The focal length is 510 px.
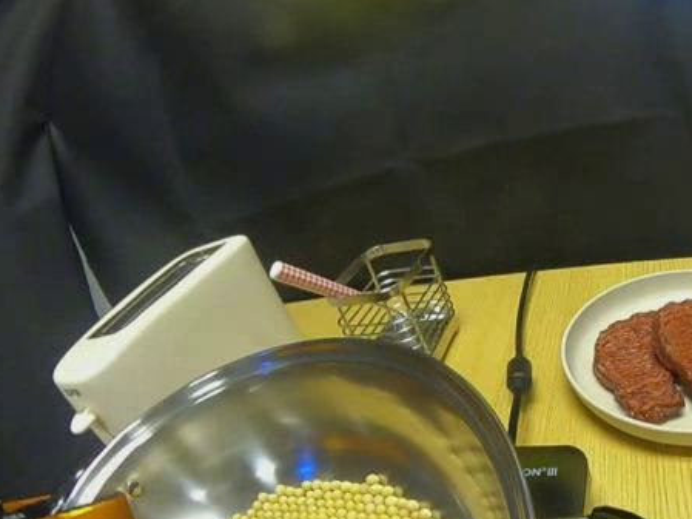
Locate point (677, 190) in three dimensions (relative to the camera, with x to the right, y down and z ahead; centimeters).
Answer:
(33.6, -9.9, 44.0)

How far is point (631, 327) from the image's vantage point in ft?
1.087

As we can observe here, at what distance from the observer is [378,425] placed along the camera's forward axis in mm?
236

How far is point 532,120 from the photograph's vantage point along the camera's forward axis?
1.607 ft

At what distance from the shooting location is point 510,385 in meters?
0.339

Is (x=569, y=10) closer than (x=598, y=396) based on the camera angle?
No

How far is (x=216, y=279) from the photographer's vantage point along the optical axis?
1.368 feet

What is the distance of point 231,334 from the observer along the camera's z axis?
1.376ft

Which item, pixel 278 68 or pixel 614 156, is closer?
pixel 614 156

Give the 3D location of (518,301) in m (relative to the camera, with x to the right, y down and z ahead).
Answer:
(0.173, 0.047, 0.474)

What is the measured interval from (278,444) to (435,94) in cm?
43.0

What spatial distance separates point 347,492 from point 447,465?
0.070 m

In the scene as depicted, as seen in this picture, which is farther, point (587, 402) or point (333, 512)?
point (587, 402)

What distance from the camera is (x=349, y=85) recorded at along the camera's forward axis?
0.569 m

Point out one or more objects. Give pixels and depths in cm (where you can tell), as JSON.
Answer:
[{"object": "black induction cooktop", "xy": [554, 476]}, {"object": "pot", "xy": [290, 424], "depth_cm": 27.0}]

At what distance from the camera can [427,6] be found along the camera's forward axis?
48.8cm

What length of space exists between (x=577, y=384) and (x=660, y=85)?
35.7 cm

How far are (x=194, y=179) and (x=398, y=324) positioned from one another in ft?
1.442
